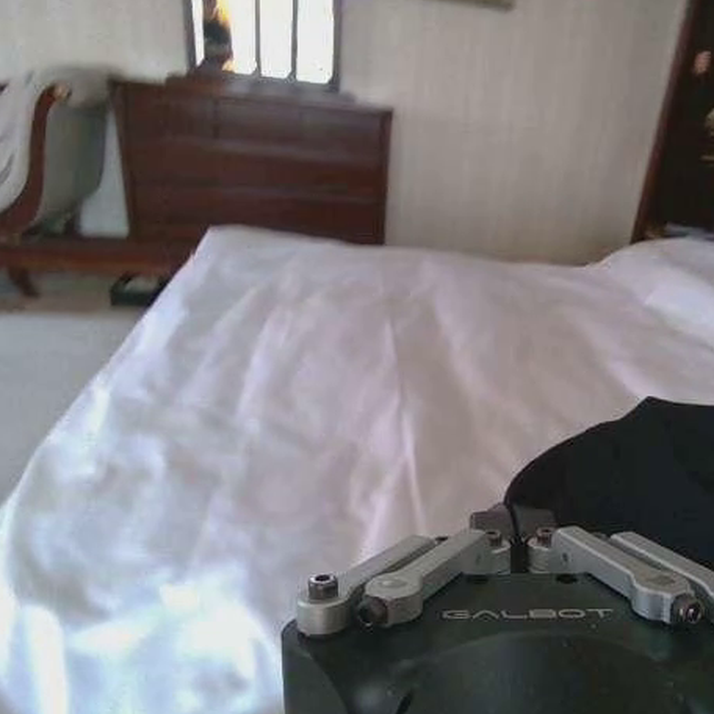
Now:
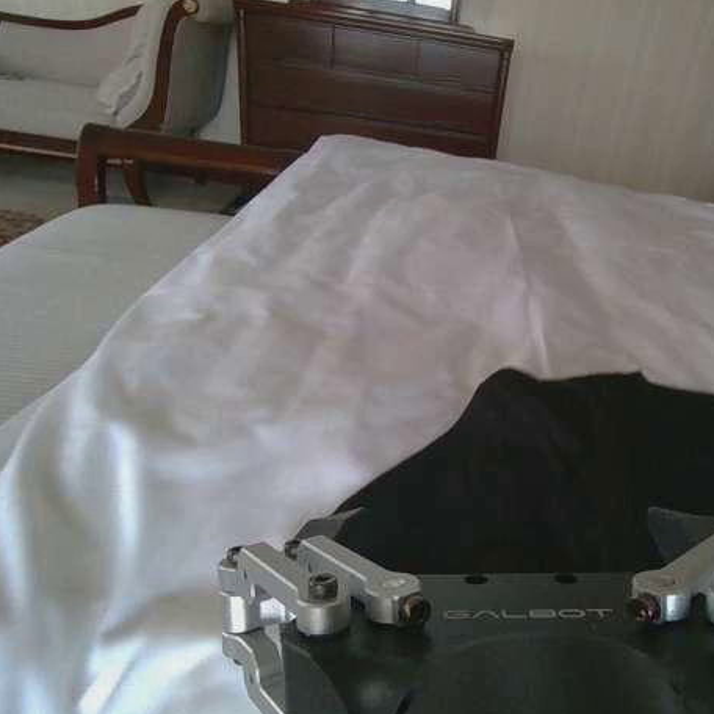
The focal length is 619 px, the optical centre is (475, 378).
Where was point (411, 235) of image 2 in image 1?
[297, 351]
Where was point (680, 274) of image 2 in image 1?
[540, 362]
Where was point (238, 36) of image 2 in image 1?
[117, 115]
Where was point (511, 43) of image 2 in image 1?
[391, 110]
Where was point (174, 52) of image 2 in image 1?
[48, 136]
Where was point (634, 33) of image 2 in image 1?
[506, 95]
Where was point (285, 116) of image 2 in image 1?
[171, 190]
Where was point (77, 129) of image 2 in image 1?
out of view
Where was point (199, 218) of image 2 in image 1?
[89, 324]
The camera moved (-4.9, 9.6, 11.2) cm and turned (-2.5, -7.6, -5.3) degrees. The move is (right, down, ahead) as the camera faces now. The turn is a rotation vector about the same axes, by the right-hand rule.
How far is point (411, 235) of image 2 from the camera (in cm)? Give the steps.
In image 1: (297, 351)
Lens distortion: small
With the camera's turn undone = (297, 351) rotated by (2.5, 7.6, 5.3) degrees = (387, 313)
Parallax in y = 313 - 235 = 78 px
Pixels from centre = 313 - 378 = -65 px
Depth = (focal length * move down - pixels from centre * move ahead) / parallax = (619 * 9.6 - (-65) * 11.2) / 78 = (5942.4 - (-728)) / 78 = 6670.4 / 78 = 85.5 cm
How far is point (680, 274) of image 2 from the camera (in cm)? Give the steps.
In image 1: (540, 362)
Lens distortion: small
With the camera's turn undone = (540, 362) rotated by (2.5, 7.6, 5.3) degrees = (627, 344)
Parallax in y = 344 - 274 = 70 px
Pixels from centre = 344 - 378 = -34 px
Depth = (focal length * move down - pixels from centre * move ahead) / parallax = (619 * 9.6 - (-34) * 11.2) / 70 = (5942.4 - (-380.8)) / 70 = 6323.2 / 70 = 90.3 cm
